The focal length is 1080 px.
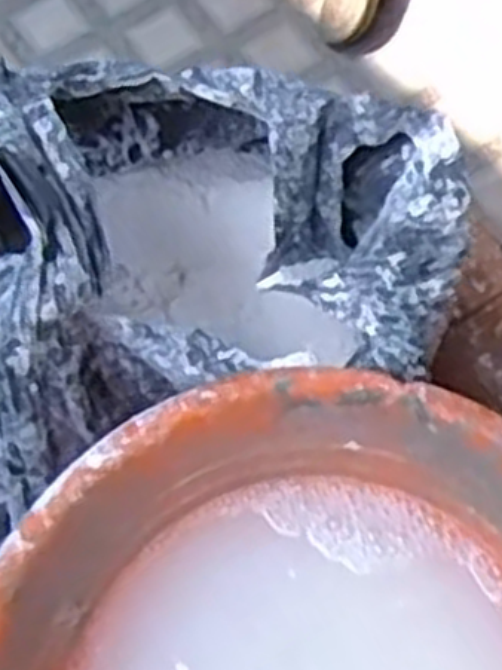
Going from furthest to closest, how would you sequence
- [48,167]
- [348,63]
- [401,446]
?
[348,63] > [401,446] > [48,167]

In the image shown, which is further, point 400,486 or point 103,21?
point 103,21

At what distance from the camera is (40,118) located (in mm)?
432

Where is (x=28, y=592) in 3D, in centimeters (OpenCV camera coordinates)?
(-8.6, 9.9, 43.7)

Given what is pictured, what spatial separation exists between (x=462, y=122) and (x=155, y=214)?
0.70 meters

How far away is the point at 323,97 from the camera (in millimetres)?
434

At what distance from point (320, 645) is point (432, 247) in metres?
0.18

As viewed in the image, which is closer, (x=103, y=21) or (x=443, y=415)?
(x=443, y=415)

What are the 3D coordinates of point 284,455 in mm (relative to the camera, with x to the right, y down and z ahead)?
(15, 53, 492)

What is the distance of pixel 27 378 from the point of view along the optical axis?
433 mm

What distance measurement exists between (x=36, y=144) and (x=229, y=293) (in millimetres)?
214

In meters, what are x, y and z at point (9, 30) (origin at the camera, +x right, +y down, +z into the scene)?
(-0.294, -0.369, 1.286)

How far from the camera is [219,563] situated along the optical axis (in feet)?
1.65

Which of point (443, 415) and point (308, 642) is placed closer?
point (443, 415)

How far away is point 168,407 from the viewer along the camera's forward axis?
452mm

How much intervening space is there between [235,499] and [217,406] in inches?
2.74

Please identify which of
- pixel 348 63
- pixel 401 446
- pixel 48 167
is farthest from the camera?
pixel 348 63

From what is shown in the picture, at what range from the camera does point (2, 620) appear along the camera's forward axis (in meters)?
0.43

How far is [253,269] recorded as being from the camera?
23.93 inches

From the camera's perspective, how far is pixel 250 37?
4.204ft

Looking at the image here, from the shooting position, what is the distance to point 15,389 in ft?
1.43

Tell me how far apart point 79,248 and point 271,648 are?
20.3cm
